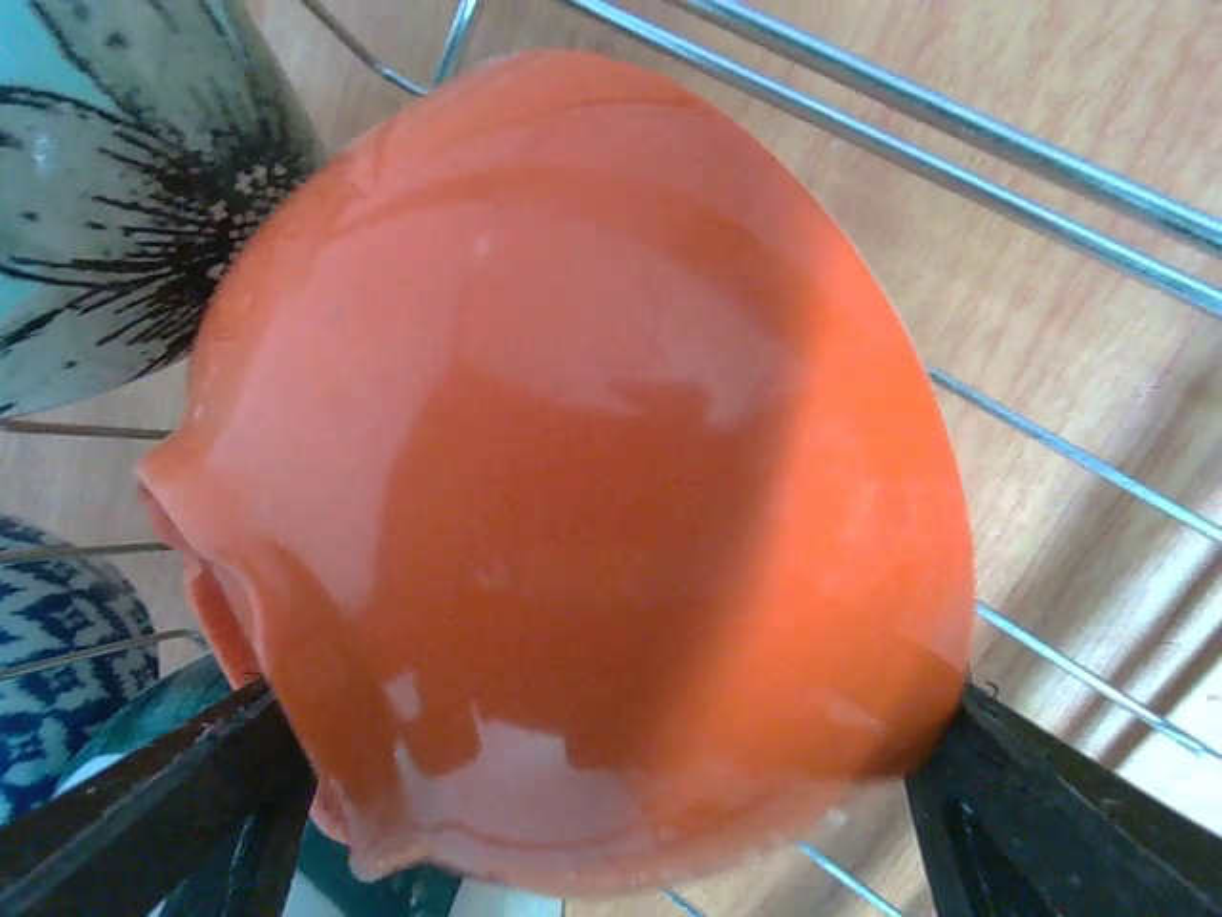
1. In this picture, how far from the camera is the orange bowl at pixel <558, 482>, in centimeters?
~7 centimeters
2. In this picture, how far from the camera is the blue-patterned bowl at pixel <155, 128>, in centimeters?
~11 centimeters
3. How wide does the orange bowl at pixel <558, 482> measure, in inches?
~3 inches
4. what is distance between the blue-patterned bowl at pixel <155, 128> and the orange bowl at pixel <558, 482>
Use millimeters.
~86 millimeters
